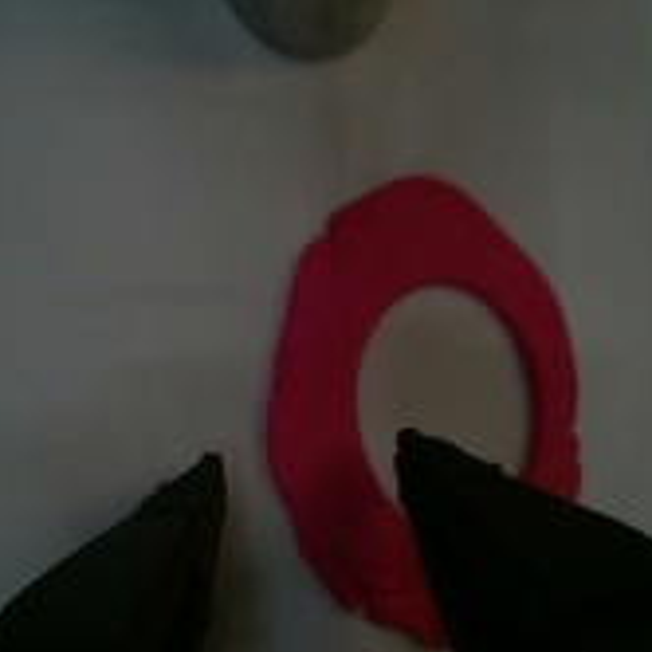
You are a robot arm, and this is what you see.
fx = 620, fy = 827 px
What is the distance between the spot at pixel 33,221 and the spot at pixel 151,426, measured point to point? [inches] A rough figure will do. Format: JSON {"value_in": 2}
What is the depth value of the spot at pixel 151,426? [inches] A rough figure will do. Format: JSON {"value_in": 6}
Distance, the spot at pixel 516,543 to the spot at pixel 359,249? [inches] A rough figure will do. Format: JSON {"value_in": 3}
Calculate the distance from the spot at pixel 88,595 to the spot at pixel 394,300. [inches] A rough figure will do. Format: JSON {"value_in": 4}
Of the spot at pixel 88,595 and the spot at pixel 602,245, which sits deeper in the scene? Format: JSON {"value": "spot at pixel 602,245"}
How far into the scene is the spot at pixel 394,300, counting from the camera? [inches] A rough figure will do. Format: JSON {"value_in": 6}
